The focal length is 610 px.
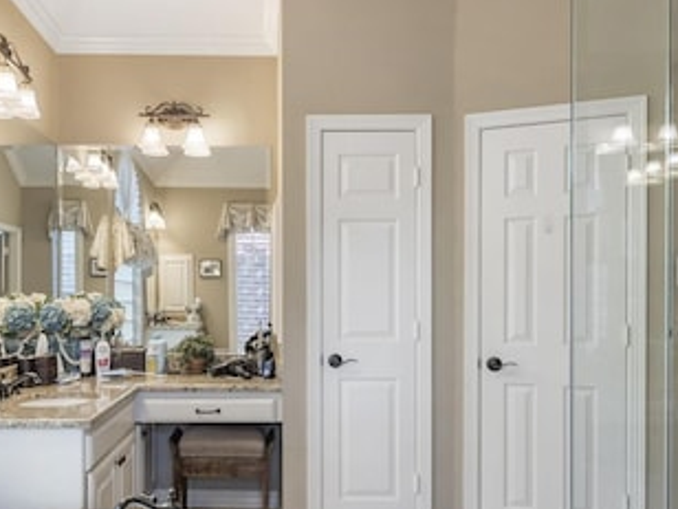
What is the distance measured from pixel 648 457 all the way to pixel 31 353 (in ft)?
9.31

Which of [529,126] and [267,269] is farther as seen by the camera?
[267,269]

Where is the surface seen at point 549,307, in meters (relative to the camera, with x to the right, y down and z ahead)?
(0.95, 0.26, 2.99)

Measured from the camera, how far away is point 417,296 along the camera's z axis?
3.08 meters

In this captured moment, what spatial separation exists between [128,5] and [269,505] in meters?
2.91

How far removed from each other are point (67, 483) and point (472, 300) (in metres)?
1.99

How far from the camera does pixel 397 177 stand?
311 centimetres

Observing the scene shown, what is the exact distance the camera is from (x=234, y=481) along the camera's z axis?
11.1 feet

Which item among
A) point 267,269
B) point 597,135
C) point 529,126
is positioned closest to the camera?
point 597,135

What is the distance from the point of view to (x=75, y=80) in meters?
3.69

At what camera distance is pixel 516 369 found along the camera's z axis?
300 cm

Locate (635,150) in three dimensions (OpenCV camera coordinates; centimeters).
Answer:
(115, -39, 266)

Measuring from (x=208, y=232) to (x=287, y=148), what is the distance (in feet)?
2.81

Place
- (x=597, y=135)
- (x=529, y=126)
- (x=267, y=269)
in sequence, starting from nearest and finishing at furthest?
(x=597, y=135) → (x=529, y=126) → (x=267, y=269)

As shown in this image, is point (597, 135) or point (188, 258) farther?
point (188, 258)

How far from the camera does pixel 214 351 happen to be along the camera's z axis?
3.50 metres

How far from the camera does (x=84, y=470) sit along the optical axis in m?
1.99

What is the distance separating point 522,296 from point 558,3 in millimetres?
1338

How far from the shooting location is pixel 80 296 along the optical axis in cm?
321

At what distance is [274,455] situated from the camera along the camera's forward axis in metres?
3.26

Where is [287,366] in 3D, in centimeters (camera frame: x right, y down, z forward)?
(-27, 56, 298)

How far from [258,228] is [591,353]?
1.89 meters

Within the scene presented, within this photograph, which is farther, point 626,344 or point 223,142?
point 223,142
